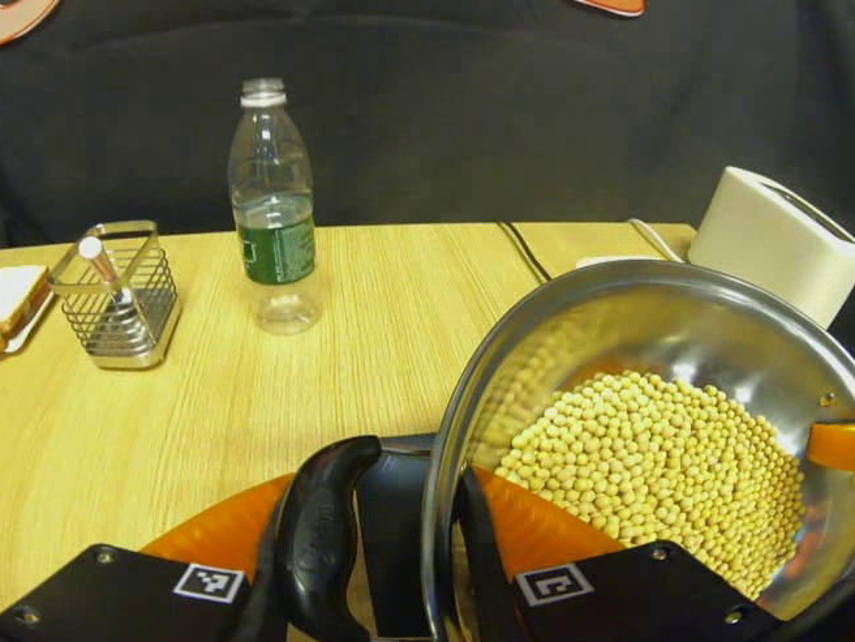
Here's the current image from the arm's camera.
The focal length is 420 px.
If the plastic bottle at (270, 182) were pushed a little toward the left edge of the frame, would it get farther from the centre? yes
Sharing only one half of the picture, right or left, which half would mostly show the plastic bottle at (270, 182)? left
